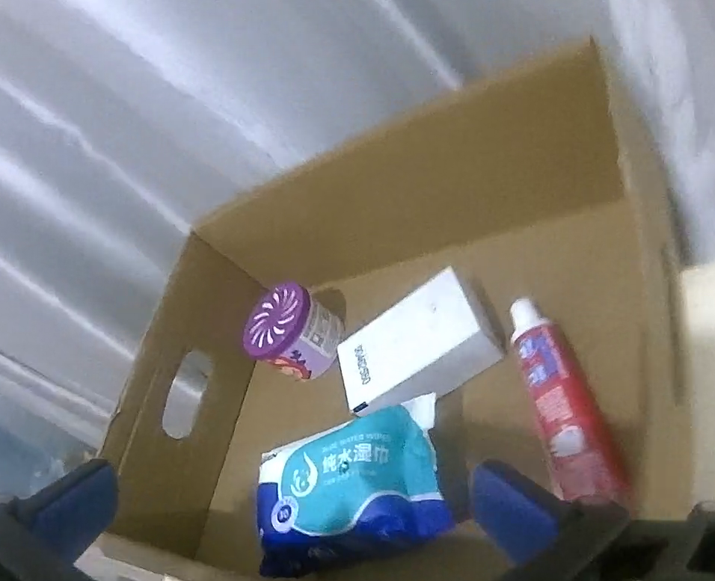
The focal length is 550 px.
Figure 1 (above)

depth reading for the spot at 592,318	33 cm
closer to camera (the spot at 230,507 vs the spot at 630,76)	The spot at 630,76
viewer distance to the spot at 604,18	35 cm
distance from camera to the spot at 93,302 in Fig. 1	65 cm
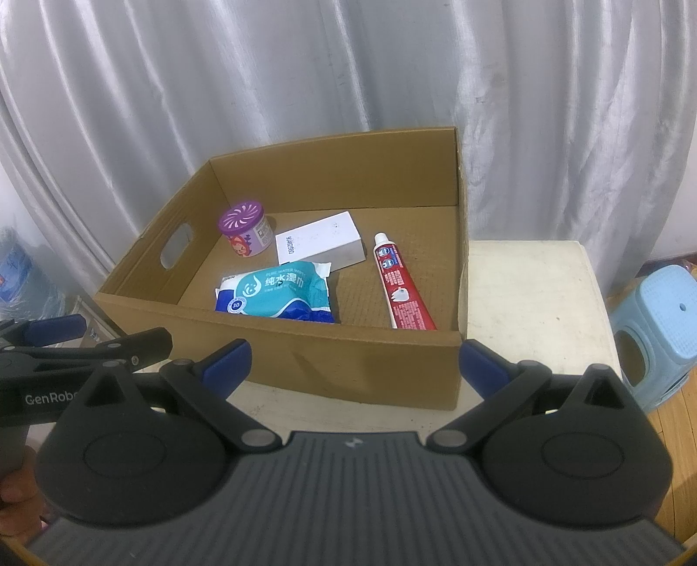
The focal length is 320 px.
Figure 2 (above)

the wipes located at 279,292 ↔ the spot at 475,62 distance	41 cm
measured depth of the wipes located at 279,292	31 cm
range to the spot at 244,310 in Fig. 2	31 cm
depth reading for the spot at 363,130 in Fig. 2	51 cm
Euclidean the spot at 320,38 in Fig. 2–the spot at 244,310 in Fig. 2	40 cm
